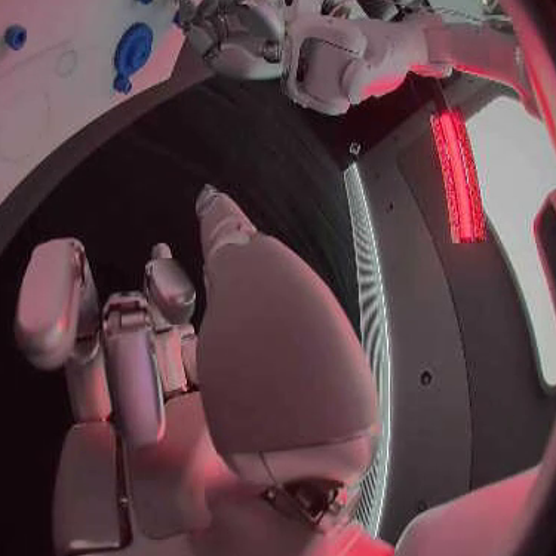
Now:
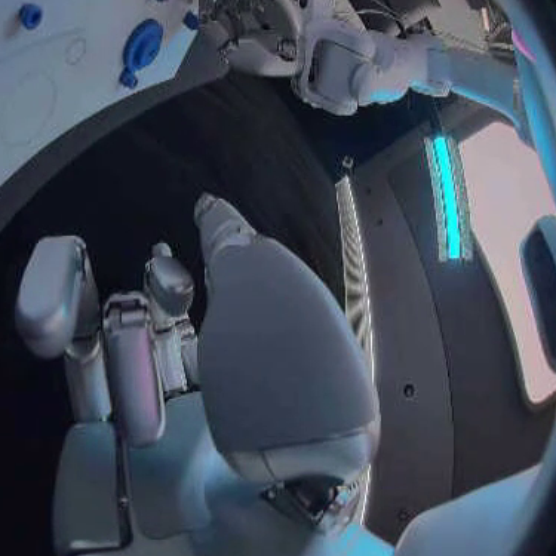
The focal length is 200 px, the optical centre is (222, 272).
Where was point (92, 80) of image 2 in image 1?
[86, 90]
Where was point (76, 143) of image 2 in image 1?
[75, 151]
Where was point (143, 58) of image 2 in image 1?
[135, 62]
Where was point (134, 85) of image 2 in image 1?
[128, 89]
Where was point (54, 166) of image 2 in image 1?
[55, 176]
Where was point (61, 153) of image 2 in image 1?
[61, 163]
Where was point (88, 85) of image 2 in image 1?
[82, 94]
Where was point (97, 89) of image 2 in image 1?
[91, 98]
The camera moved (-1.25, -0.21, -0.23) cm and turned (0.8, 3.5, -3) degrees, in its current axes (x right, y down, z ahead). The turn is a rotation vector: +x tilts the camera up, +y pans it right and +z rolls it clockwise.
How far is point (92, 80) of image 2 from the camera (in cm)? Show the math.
In image 1: (86, 90)
Lens distortion: too large to triangulate
Depth ≈ 16.0 cm
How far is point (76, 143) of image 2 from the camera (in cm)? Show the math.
In image 1: (75, 151)
Lens distortion: too large to triangulate
Depth ≈ 21.8 cm
